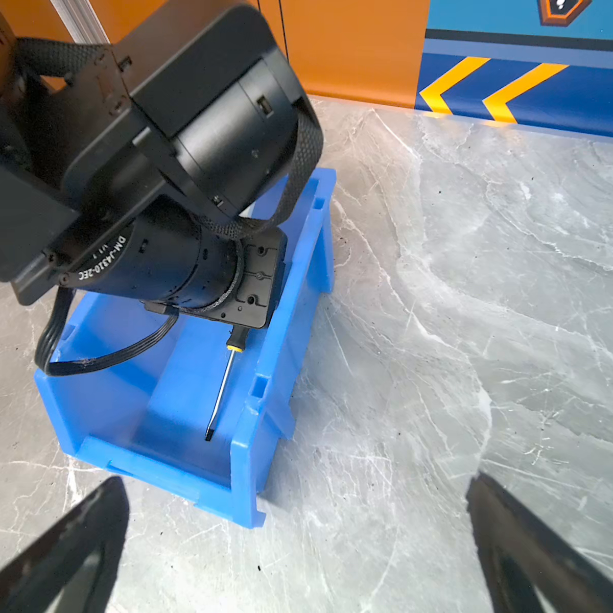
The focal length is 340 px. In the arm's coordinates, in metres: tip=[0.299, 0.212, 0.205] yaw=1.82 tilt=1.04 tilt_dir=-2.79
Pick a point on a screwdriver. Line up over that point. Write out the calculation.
Screwdriver: at (239, 343)
Where the gripper would land: (336, 514)
Offset right in the image ≈ -0.081 m
Offset up in the image ≈ 0.128 m
Image right, in the arm's axes = (cos(yaw), sin(yaw)) = (cos(1.82), sin(1.82)) = (-0.247, 0.969)
Image up, in the arm's axes = (-sin(yaw), cos(yaw)) = (-0.969, -0.247)
Move = offset right × image right + offset up × image up = -0.081 × (-0.247, 0.969) + 0.128 × (-0.969, -0.247) = (-0.104, -0.110) m
Target = tip + move = (0.299, 0.212) + (-0.104, -0.110) = (0.195, 0.102) m
Length of the move = √((-0.104)² + (-0.110)²) = 0.151 m
Lined up already (within 0.02 m)? 0.151 ≥ 0.02, so no
